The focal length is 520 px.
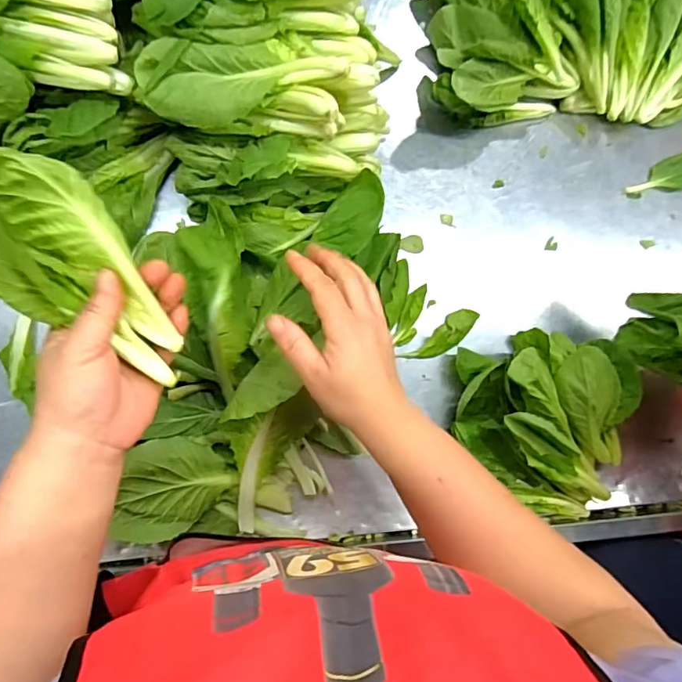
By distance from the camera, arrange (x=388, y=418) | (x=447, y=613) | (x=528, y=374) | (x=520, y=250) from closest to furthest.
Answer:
(x=447, y=613) < (x=388, y=418) < (x=528, y=374) < (x=520, y=250)

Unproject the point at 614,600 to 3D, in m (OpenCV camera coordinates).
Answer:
(0.184, 0.177, 0.351)

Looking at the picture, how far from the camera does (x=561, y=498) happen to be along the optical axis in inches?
21.55

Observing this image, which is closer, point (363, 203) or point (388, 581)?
point (388, 581)

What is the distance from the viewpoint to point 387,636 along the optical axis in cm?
22.4

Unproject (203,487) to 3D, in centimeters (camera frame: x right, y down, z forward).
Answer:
(-12.5, 13.5, 46.4)

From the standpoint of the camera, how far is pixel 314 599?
9.62 inches

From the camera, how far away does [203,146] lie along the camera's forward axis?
0.475 metres

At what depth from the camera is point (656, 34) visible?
0.593 meters

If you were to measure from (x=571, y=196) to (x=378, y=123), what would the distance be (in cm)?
25.2

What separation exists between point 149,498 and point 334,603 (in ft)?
0.844

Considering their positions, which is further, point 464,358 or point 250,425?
point 464,358

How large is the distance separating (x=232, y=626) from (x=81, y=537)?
0.144 m

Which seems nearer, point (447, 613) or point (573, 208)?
point (447, 613)

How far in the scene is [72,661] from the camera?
0.219 m

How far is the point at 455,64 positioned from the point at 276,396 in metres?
0.390

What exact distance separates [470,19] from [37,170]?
1.553 ft

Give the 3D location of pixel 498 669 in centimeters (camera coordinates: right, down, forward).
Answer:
(6.5, 13.7, 21.1)

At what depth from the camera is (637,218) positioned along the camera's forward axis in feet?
2.078

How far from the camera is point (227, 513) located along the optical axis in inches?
19.11

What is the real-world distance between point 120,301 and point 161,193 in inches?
9.38

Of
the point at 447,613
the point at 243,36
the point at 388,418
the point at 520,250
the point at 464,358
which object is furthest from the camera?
the point at 520,250

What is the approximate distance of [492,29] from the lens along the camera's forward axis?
559 mm
